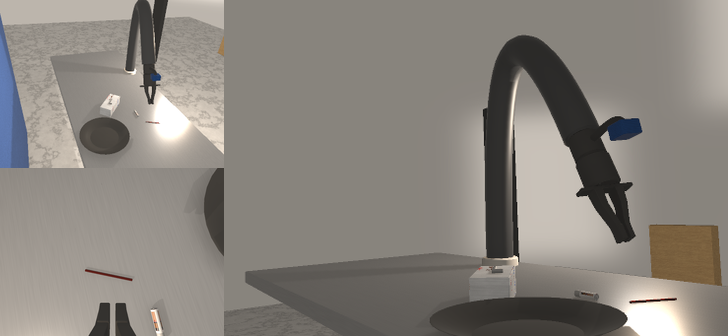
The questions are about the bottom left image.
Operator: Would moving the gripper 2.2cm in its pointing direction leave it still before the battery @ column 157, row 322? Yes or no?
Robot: yes
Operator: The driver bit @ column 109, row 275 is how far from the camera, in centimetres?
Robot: 24.1cm
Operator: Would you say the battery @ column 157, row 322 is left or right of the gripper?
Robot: right
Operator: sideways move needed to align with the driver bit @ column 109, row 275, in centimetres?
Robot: left by 0.6cm
